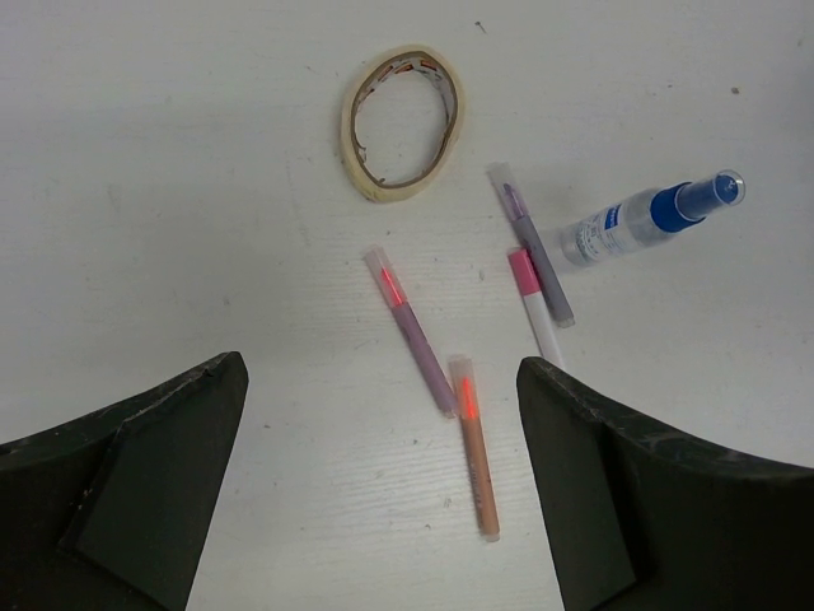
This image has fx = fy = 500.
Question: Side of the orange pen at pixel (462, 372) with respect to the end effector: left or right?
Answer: I'm going with right.

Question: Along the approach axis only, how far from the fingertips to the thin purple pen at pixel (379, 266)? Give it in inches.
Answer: The thin purple pen at pixel (379, 266): 5.8 inches.

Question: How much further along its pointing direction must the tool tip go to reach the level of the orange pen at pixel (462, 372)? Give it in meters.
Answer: Around 0.096 meters to go.

